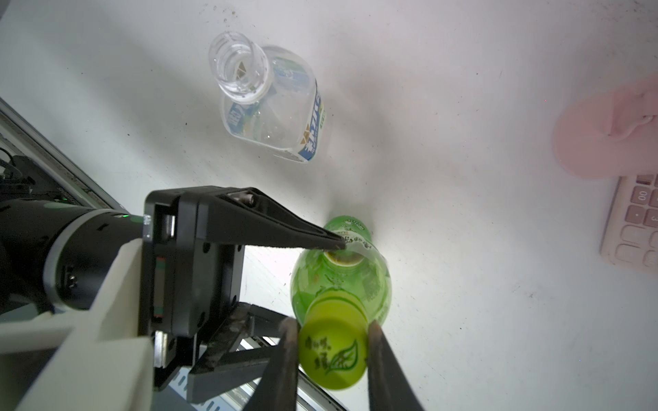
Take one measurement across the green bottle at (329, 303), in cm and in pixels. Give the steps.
True span ≈ 6.2 cm
Edges: (293, 308), (391, 296)
Span in pixels = √((391 − 293)² + (308 − 296)²) = 99 px
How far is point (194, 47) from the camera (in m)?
0.32
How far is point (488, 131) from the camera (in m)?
0.29
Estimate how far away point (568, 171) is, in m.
0.28
